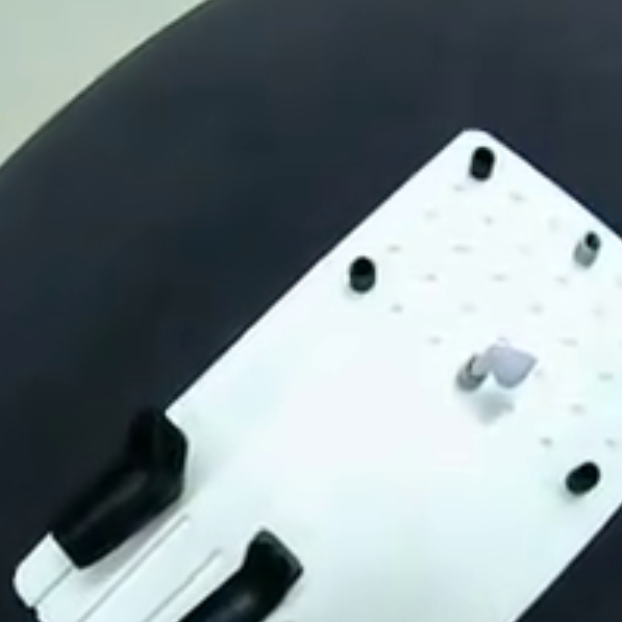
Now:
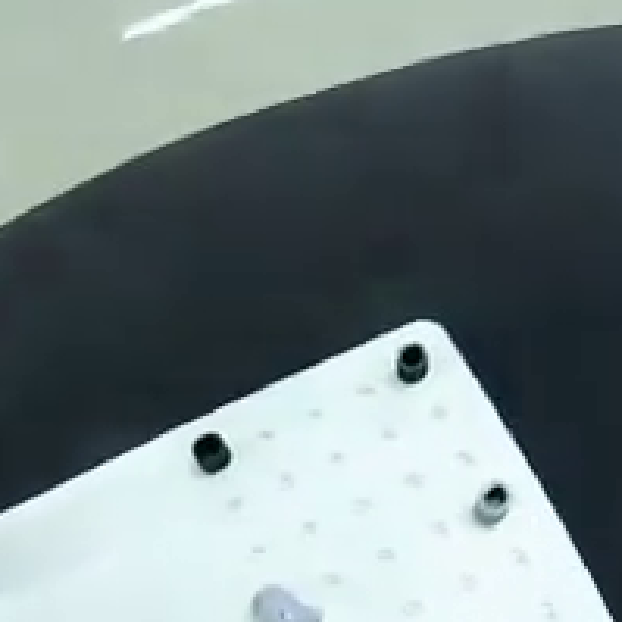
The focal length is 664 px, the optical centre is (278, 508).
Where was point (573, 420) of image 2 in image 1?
[606, 178]
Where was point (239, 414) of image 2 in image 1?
[363, 238]
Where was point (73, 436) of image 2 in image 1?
[211, 307]
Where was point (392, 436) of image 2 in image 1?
[491, 221]
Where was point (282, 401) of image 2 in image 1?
[394, 218]
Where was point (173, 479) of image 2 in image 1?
[332, 307]
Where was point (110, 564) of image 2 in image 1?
[316, 394]
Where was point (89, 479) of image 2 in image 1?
[255, 335]
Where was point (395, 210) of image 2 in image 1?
[393, 51]
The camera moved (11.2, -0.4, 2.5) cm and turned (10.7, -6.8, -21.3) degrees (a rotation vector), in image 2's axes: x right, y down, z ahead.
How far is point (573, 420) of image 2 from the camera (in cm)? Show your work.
Match in image 1: (606, 178)
Lens distortion: too large to triangulate
Estimated depth ≈ 22.8 cm
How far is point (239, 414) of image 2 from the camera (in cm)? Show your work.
Match in image 1: (363, 238)
Lens distortion: too large to triangulate
Estimated depth ≈ 24.7 cm
